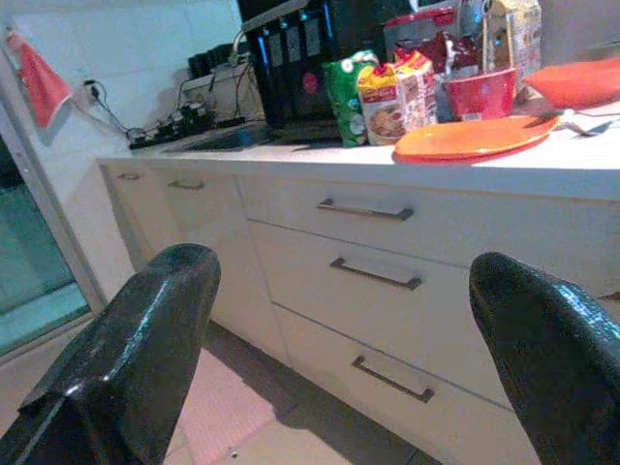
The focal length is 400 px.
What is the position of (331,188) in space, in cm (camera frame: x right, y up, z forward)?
(3.1, 7.7, 67.9)

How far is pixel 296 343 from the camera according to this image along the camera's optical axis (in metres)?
1.024

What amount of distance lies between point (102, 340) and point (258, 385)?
1.198 meters

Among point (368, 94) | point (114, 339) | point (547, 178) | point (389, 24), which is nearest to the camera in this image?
point (114, 339)

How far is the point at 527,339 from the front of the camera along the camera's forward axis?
0.253 feet

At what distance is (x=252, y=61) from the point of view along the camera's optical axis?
903 millimetres

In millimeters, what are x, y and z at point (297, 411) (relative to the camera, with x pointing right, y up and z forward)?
(-42, -476, 1057)

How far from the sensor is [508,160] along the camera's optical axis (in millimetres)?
469

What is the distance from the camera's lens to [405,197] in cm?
57.9

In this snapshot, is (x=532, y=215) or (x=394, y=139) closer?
(x=532, y=215)

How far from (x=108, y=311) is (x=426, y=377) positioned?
29.15 inches

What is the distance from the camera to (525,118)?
585 millimetres

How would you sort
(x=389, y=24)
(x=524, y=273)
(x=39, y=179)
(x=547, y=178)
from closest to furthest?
(x=524, y=273) → (x=547, y=178) → (x=389, y=24) → (x=39, y=179)

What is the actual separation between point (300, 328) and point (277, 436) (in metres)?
0.286

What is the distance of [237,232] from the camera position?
3.238 feet

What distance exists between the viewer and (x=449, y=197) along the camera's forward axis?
52.8cm

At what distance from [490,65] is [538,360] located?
82.4 cm

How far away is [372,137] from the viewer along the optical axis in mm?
687

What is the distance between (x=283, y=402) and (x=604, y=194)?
3.092 feet

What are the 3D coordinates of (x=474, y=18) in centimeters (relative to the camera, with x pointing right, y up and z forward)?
(32.3, 43.3, 79.0)

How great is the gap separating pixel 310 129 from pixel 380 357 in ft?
1.613

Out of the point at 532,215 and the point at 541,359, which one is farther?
the point at 532,215

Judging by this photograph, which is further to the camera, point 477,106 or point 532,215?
point 477,106
